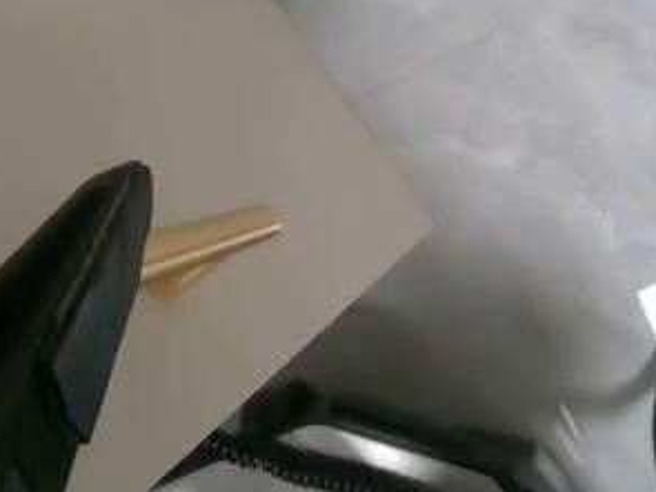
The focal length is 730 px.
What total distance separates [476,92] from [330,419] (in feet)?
1.193

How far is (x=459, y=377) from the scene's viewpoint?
790mm

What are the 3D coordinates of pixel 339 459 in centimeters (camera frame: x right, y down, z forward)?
(1.0, 16.2, 56.7)

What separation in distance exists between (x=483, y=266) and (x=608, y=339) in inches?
5.89

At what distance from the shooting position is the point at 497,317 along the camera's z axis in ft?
2.509

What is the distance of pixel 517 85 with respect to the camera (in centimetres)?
72.4

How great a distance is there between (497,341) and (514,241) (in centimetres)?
11.0

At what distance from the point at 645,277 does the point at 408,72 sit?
12.69 inches

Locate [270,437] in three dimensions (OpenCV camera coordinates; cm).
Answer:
(-4.3, 14.9, 58.4)

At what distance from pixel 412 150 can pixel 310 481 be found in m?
0.350

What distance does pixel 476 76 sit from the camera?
2.414ft

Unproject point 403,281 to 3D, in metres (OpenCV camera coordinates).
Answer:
(0.083, 0.037, 0.778)

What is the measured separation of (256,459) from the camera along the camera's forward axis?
1.881ft

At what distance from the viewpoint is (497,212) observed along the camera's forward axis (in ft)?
2.438

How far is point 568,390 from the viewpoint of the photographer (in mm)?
765

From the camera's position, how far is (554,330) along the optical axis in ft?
2.478

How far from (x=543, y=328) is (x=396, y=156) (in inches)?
9.31

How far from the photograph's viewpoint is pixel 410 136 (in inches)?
29.63
